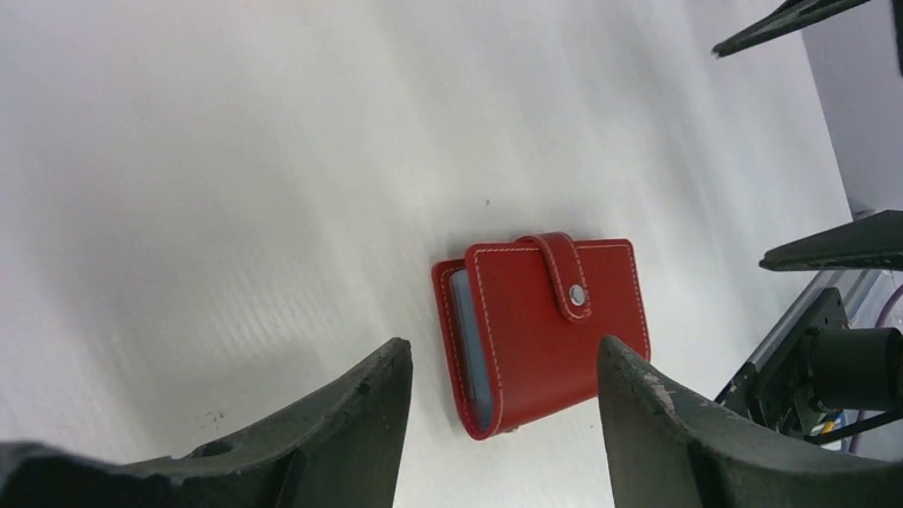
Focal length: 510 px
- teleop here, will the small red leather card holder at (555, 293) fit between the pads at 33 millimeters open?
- no
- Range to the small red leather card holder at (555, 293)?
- 220 millimeters
